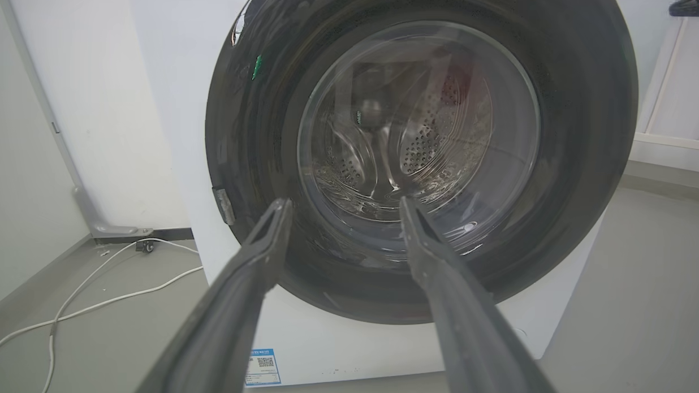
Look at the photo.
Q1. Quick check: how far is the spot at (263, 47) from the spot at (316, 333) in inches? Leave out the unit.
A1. 17.2

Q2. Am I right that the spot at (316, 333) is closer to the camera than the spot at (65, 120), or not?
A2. Yes.

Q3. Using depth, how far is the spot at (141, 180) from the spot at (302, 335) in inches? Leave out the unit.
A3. 32.9

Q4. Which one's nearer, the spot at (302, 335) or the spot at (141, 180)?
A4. spot at (302, 335)

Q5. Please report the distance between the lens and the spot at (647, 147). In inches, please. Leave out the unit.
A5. 52.5

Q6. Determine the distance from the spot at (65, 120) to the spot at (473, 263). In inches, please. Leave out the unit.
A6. 47.5

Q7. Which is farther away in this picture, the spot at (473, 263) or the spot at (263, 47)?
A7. spot at (473, 263)

